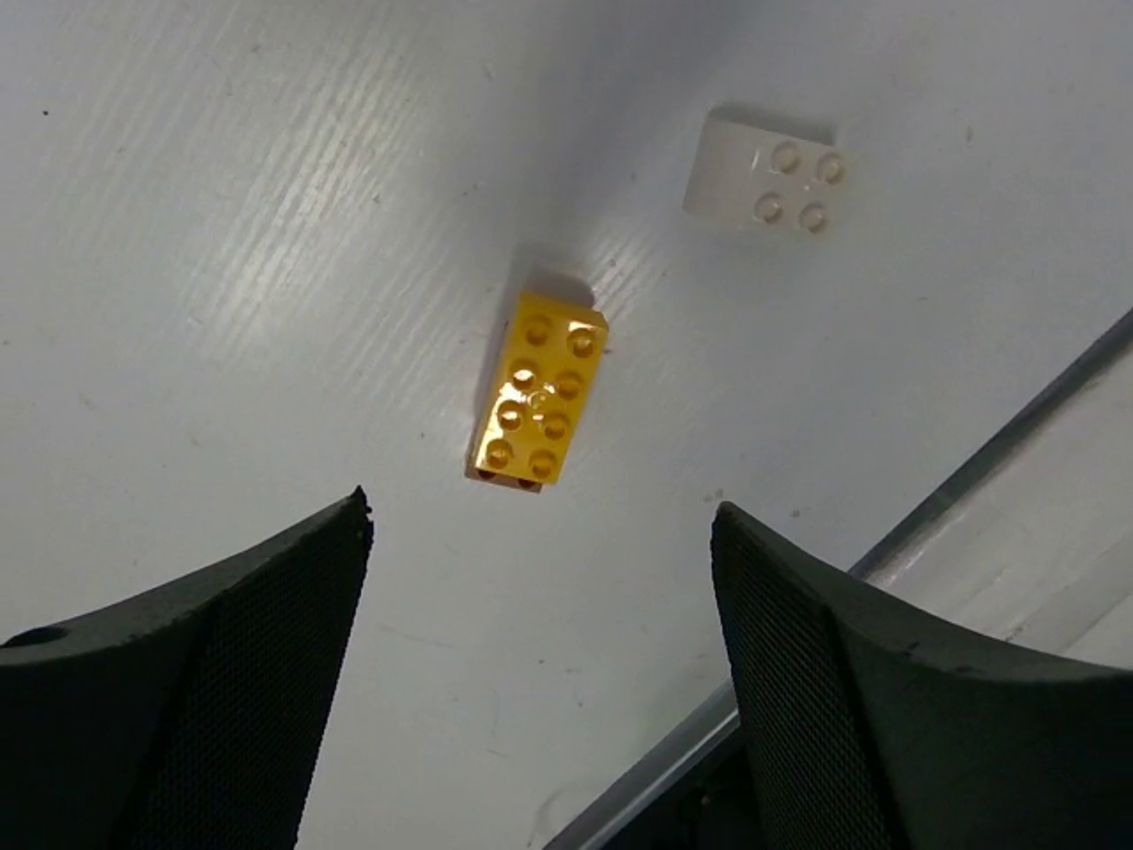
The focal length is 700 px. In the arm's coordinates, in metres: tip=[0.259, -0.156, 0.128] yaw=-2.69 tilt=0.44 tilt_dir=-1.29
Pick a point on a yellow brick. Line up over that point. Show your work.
Yellow brick: pixel (556, 337)
Spot straight below the gripper: (527, 363)
Error right in the picture ≈ 0.010 m
Error up in the picture ≈ 0.009 m
Picture right, in the arm's axes = (cos(yaw), sin(yaw)) = (cos(-2.69), sin(-2.69)) = (-0.900, -0.436)
Picture up, in the arm's axes = (-sin(yaw), cos(yaw)) = (0.436, -0.900)
Move = error right × picture right + error up × picture up = 0.010 × (-0.900, -0.436) + 0.009 × (0.436, -0.900) = (-0.005, -0.012) m
New position = tip + move = (0.259, -0.156) + (-0.005, -0.012) = (0.254, -0.168) m
Distance to move = √((-0.005)² + (-0.012)²) = 0.013 m
Lined up before the move (within 0.02 m)? 0.013 < 0.02, so yes
